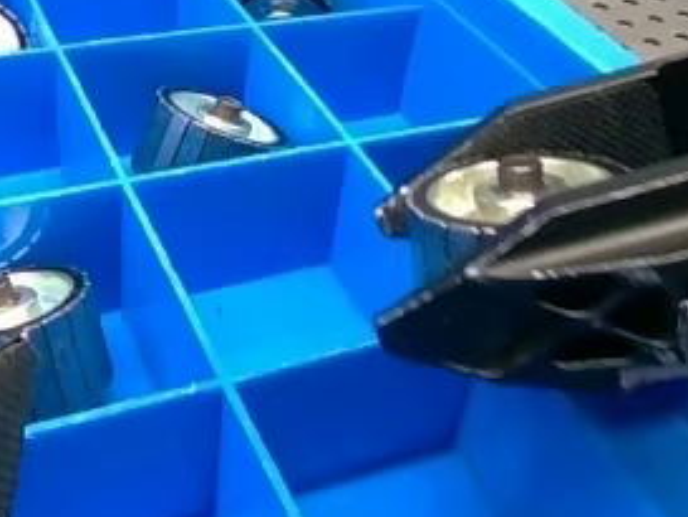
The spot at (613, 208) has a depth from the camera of 0.13 m.
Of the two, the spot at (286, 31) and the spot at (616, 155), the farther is the spot at (286, 31).
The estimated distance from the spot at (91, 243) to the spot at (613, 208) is 0.11 m.
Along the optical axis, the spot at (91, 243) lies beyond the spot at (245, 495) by 0.04 m.
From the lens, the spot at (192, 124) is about 0.22 m away.
